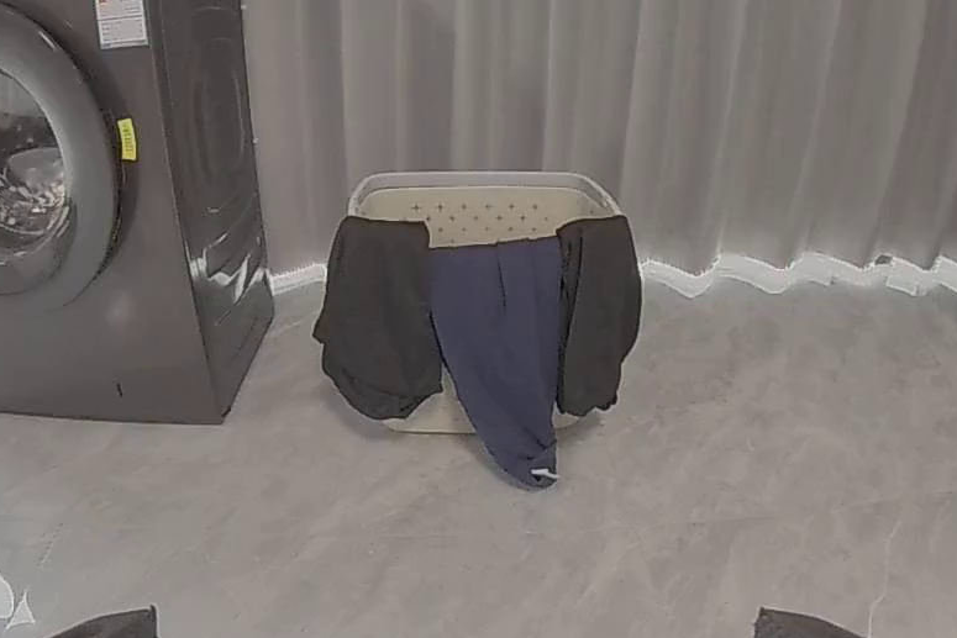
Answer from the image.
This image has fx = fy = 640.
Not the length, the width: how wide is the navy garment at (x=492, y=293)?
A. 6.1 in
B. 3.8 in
A.
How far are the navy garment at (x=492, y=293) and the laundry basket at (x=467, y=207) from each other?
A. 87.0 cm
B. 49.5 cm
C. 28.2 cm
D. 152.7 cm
C.
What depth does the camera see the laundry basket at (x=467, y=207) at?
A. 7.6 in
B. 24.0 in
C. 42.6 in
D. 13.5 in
C.
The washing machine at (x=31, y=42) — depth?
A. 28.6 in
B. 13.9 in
A.
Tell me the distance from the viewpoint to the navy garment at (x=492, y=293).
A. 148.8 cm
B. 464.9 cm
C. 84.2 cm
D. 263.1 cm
C.
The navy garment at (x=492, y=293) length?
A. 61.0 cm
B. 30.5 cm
B.
